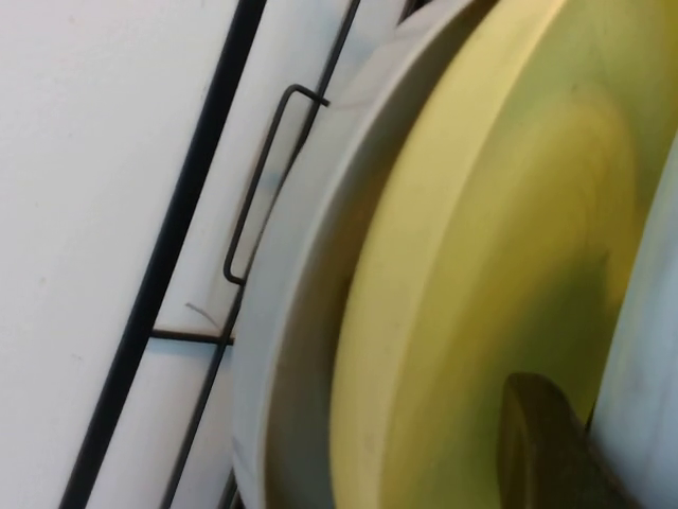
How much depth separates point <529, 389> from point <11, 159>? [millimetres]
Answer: 102 millimetres more distance.
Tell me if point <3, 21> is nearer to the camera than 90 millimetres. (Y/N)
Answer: N.
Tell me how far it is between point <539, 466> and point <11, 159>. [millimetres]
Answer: Close to 191 millimetres.
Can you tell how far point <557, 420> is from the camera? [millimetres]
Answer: About 95 millimetres.
